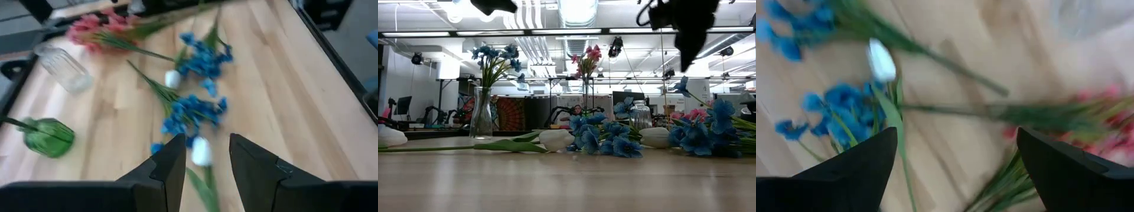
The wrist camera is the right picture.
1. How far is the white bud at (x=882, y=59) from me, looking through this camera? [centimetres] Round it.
22 centimetres
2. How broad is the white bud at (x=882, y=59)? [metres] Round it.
0.03 metres
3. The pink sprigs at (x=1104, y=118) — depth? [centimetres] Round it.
21 centimetres
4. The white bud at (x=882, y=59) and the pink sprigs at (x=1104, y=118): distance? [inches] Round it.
10 inches
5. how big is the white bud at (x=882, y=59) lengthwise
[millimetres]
51 millimetres
